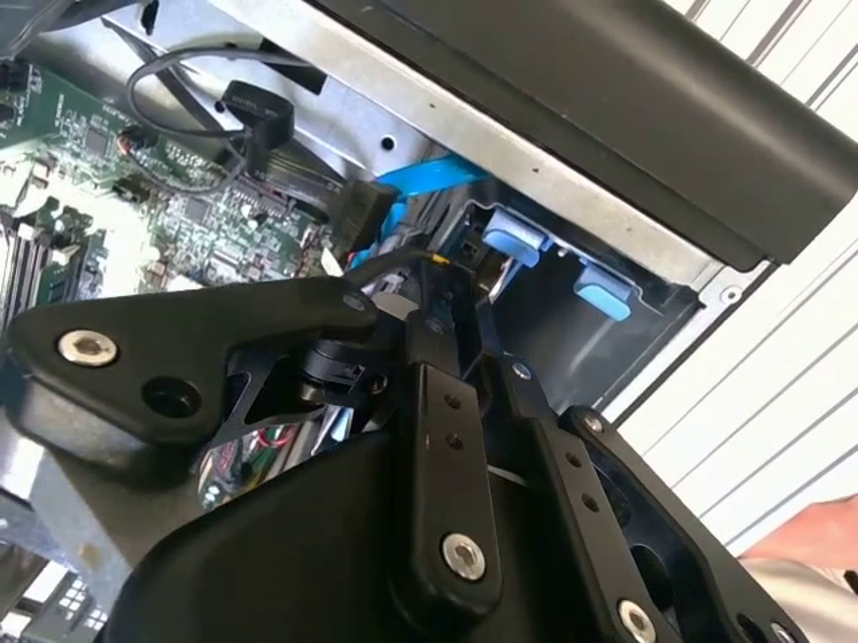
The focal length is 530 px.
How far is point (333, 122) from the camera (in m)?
0.19
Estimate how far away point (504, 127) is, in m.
0.12
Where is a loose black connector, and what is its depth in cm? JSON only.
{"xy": [363, 210], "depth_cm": 10.8}
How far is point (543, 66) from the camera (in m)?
0.11
